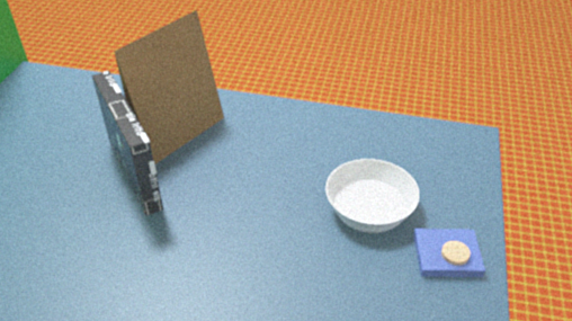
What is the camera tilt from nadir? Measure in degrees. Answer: ~49 degrees.
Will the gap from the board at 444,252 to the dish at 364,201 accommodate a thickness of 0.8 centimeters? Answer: Yes.
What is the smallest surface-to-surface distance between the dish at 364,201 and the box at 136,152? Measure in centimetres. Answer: ~19.4 centimeters.
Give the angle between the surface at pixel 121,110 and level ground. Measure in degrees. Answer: ~0 degrees.
